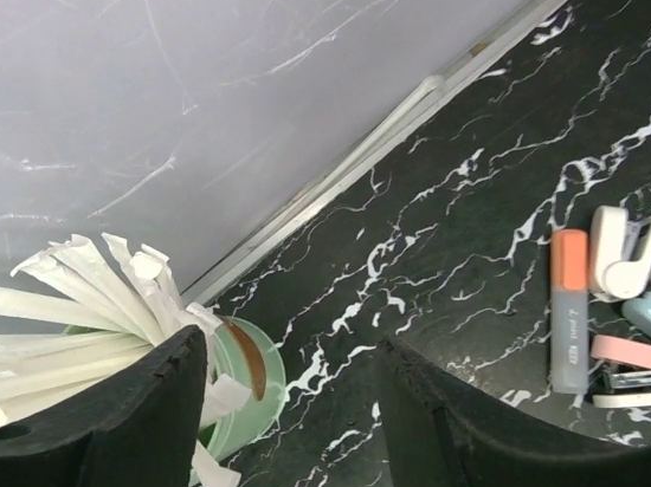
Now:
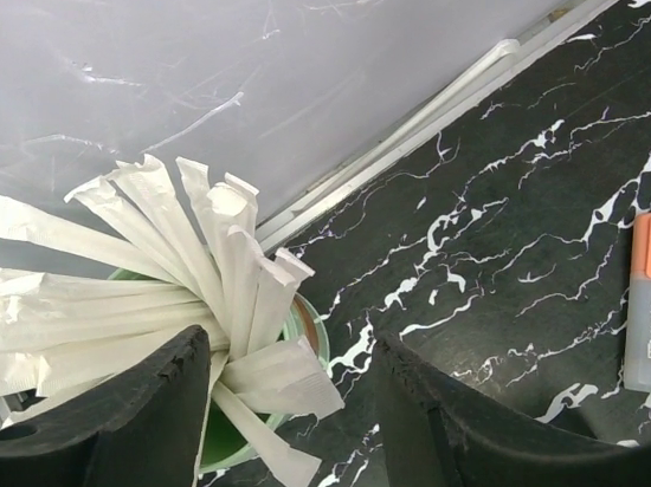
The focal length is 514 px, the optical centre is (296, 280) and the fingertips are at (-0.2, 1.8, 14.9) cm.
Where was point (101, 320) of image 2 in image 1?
[50, 373]
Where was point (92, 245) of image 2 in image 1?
[41, 308]
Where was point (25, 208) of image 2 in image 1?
out of view
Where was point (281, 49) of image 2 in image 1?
[202, 119]
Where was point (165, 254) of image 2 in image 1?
[109, 308]
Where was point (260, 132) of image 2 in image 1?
[200, 186]
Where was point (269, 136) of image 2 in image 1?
[210, 187]
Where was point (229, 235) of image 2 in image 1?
[150, 295]
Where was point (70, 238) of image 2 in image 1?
[19, 305]
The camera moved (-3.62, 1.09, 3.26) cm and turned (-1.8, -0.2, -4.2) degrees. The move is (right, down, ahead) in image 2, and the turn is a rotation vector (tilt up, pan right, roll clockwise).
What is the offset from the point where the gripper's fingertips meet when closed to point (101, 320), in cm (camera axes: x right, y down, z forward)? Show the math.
In image 1: (50, 373)
Lens distortion: small
Corrected for the turn = (50, 373) rotated by (1.8, 0.2, 4.2) degrees = (48, 338)
Disparity in x = 48 - 101 = -53 px
Pixels from centre = 48 - 296 = -248 px
Depth = (focal length * move right - pixels from centre * move ahead) / disparity = (514 * (-3.62) - (-248) * 3.26) / (-53) = (-1860.68 - (-808.48)) / (-53) = -1052.2 / (-53) = 19.9 cm
Right of the camera = (x - centre x) * depth / focal length = (101 - 296) * 19.9 / 514 = -7.5 cm
Down from the camera = (y - centre y) * depth / focal length = (320 - 280) * 19.9 / 514 = 1.5 cm
Offset = (right, down, depth) - fingertips = (-7.5, 1.5, 19.9) - (-0.2, 1.8, 14.9) = (-7.3, -0.3, 5.0) cm
Between the fingers? no
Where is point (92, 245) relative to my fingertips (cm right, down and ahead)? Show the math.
In image 1: (41, 308)
Lens distortion: small
Corrected for the turn = (41, 308) rotated by (1.8, 0.2, 4.2) degrees = (43, 273)
Disparity in x = 43 - 92 = -49 px
Pixels from centre = 43 - 296 = -253 px
Depth = (focal length * move right - pixels from centre * move ahead) / disparity = (514 * (-3.62) - (-253) * 3.26) / (-49) = (-1860.68 - (-824.78)) / (-49) = -1035.9 / (-49) = 21.1 cm
Right of the camera = (x - centre x) * depth / focal length = (92 - 296) * 21.1 / 514 = -8.4 cm
Down from the camera = (y - centre y) * depth / focal length = (245 - 280) * 21.1 / 514 = -1.4 cm
Offset = (right, down, depth) - fingertips = (-8.4, -1.4, 21.1) - (-0.2, 1.8, 14.9) = (-8.2, -3.2, 6.2) cm
Between the fingers? no
